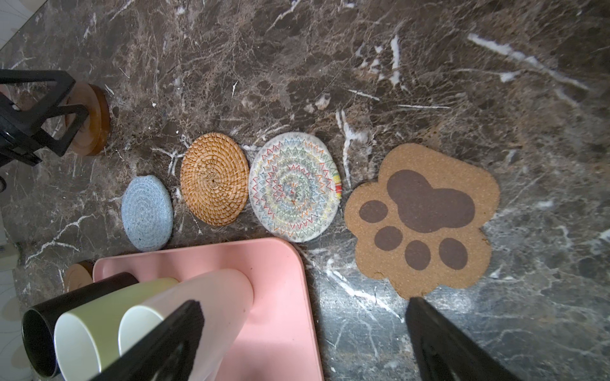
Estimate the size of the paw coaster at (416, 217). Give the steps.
Physical span ≈ 11.7 cm
Edges: (395, 290), (447, 156)
Span in the image = √((447 − 395)² + (290 − 156)²) = 144 px
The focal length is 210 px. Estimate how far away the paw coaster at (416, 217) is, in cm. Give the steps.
Depth = focal length × physical span ÷ span in the image = 210 × 11.7 ÷ 144 = 17.1 cm
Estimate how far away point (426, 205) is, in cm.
18.2
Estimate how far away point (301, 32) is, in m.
0.22
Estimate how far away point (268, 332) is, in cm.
25.1
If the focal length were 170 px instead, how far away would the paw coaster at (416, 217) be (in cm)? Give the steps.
Depth = focal length × physical span ÷ span in the image = 170 × 11.7 ÷ 144 = 13.8 cm
